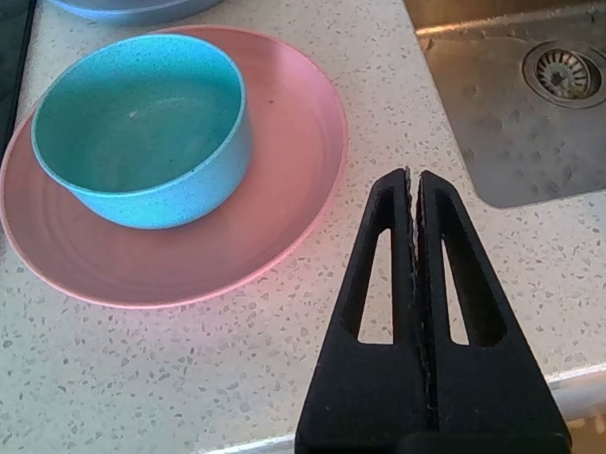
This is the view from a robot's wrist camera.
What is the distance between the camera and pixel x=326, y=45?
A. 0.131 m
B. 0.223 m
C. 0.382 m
C

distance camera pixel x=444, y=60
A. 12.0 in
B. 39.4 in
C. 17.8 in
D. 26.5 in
D

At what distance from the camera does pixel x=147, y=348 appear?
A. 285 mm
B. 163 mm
A

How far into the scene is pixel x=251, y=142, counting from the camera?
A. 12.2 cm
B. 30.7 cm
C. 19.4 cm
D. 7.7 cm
B

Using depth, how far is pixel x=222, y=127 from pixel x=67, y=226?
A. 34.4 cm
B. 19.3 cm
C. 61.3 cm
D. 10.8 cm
D

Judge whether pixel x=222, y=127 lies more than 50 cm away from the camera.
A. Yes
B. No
B

